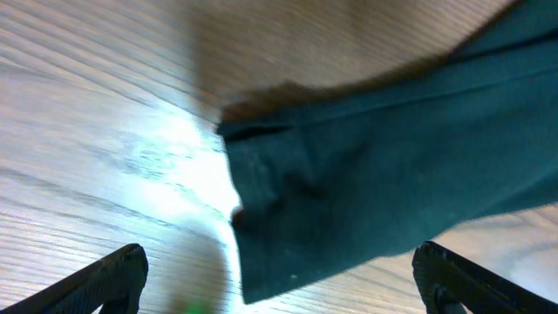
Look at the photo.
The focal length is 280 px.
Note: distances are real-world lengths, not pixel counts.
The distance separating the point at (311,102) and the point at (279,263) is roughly 106 mm.
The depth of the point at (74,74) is 161 mm.
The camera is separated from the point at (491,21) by 180 mm.
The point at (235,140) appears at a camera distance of 182 mm.
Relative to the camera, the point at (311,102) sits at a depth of 183 mm.
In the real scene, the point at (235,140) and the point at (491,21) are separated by 182 mm, point to point.
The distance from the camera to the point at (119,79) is 165 mm.
